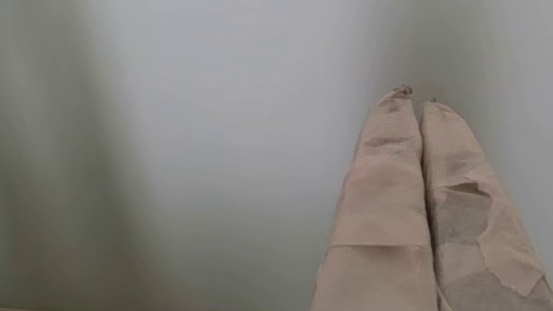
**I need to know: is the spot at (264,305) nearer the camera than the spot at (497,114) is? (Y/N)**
N.

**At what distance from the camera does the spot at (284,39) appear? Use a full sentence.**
The distance between the lens and the spot at (284,39) is 0.602 m.

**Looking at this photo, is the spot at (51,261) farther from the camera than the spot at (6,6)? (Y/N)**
Y.

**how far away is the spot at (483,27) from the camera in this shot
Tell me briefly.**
The spot at (483,27) sits 0.555 m from the camera.

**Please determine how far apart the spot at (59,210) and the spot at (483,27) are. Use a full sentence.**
Between the spot at (59,210) and the spot at (483,27), the distance is 0.519 m.

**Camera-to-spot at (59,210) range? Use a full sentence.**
In camera coordinates, the spot at (59,210) has a depth of 0.778 m.

